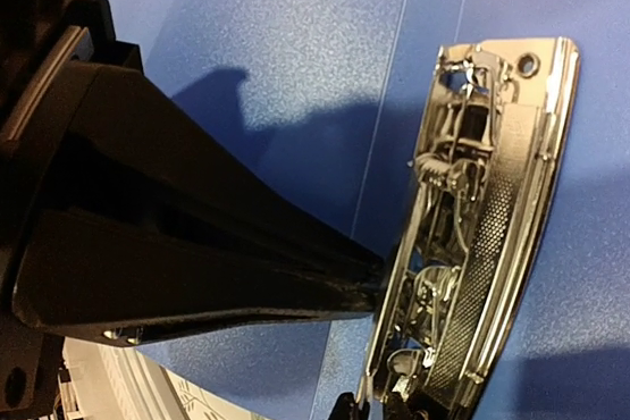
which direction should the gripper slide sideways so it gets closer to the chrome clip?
right

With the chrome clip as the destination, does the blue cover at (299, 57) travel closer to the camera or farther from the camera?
closer

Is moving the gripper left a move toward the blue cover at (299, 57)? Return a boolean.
true

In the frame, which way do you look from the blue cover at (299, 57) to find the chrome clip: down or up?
down

